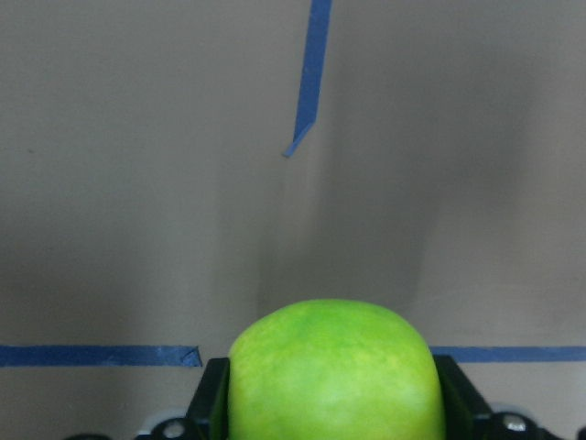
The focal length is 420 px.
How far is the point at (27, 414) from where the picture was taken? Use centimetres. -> 19.0 centimetres
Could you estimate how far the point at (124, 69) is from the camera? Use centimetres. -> 17.9 centimetres
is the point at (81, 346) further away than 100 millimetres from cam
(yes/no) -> yes
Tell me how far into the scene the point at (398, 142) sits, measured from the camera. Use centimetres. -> 21.4 centimetres
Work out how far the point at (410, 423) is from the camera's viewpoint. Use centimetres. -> 12.2 centimetres
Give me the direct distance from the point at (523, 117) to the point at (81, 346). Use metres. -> 0.250 metres
